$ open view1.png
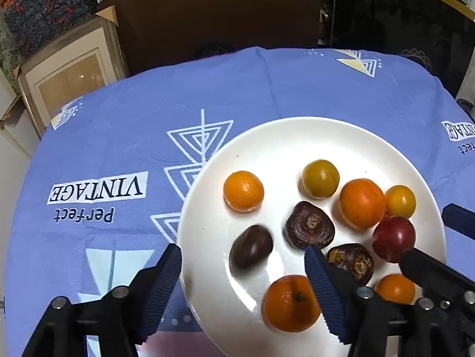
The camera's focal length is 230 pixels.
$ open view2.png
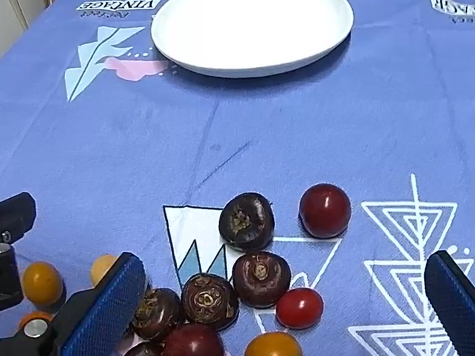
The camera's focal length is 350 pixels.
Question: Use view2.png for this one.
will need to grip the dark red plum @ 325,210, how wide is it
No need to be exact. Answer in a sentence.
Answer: From the image, the width of the dark red plum @ 325,210 is estimated at 4 centimeters.

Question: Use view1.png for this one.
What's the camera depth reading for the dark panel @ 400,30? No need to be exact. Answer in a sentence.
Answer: Relative to the camera, the dark panel @ 400,30 sits at a depth of 67 centimeters.

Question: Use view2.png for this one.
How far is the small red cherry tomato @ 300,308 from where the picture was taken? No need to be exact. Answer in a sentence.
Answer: Seen from the camera, the small red cherry tomato @ 300,308 lies at a depth of 21 centimeters.

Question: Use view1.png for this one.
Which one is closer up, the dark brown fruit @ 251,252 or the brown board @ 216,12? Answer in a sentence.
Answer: The dark brown fruit @ 251,252 and the brown board @ 216,12 differ in depth, and the closer of them is the dark brown fruit.

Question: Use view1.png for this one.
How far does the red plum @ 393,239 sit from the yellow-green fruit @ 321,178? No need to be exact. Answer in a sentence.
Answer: The estimated distance from the red plum @ 393,239 to the yellow-green fruit @ 321,178 is 8 centimeters.

